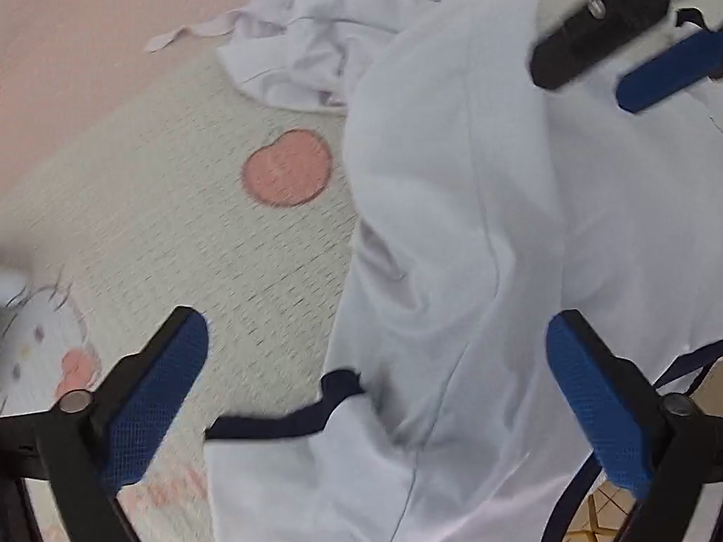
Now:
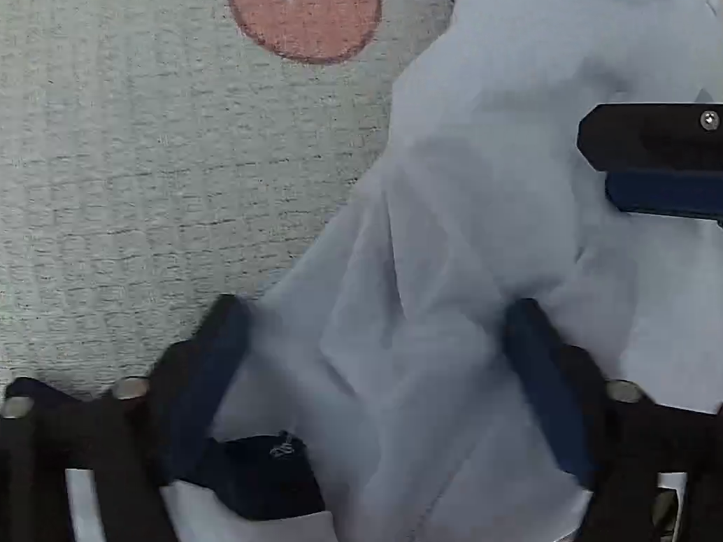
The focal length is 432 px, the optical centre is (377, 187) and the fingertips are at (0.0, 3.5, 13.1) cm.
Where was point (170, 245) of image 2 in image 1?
[279, 325]
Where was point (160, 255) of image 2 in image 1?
[276, 332]
